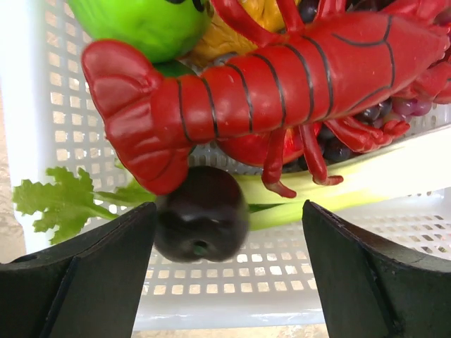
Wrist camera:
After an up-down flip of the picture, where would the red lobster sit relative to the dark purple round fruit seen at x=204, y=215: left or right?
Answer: Right
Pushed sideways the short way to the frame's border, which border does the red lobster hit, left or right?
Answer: Right
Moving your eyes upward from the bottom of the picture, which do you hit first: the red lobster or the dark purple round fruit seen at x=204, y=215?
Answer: The dark purple round fruit
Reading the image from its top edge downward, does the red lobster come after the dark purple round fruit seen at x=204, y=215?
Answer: No
